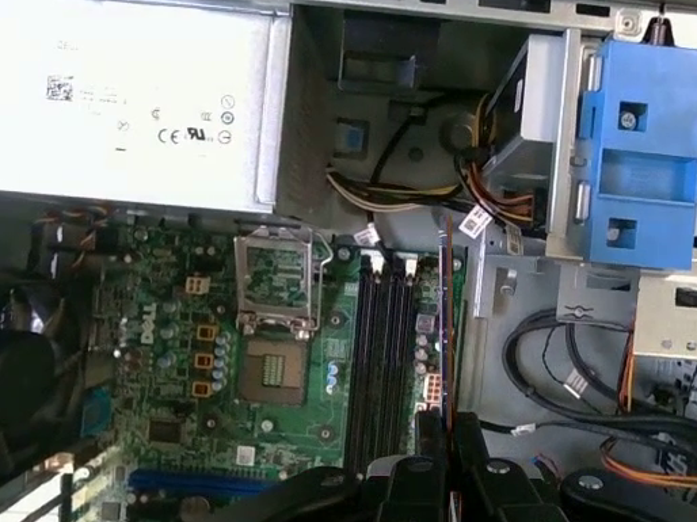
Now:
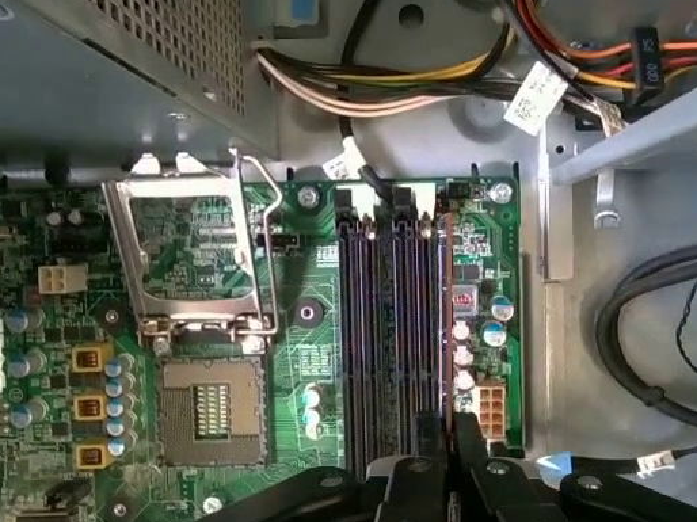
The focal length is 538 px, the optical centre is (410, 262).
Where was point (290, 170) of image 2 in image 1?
[334, 235]
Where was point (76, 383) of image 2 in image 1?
[195, 345]
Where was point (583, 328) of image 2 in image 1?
[495, 347]
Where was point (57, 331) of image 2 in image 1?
[187, 314]
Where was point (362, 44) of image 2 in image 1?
[385, 167]
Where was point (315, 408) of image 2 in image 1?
[334, 376]
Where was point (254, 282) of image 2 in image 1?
[309, 300]
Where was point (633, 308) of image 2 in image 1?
[526, 338]
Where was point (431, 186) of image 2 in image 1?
[415, 257]
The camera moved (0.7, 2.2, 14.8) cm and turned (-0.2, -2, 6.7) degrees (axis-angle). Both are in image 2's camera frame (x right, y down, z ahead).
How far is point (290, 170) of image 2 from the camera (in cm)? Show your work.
In image 1: (334, 235)
Lens distortion: small
With the camera's turn undone = (334, 235) rotated by (0.2, 2, -6.7) degrees = (350, 241)
Parallax in y = 241 - 170 = 71 px
Pixels from centre = 241 - 262 = -21 px
Depth = (focal length * move down - pixels from centre * move ahead) / parallax = (538 * 2.2 - (-21) * 14.8) / 71 = (1183.6 - (-310.8)) / 71 = 1494.4 / 71 = 21.0 cm
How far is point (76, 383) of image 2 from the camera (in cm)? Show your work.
In image 1: (195, 345)
Lens distortion: small
With the camera's turn undone = (195, 345) rotated by (0.2, 2, -6.7) degrees = (227, 365)
Parallax in x = 227 - 76 = 151 px
Pixels from centre = 227 - 410 = -183 px
Depth = (focal length * move right - pixels from centre * move ahead) / parallax = (538 * 0.7 - (-183) * 14.8) / 151 = (376.6 - (-2708.4)) / 151 = 3085 / 151 = 20.4 cm
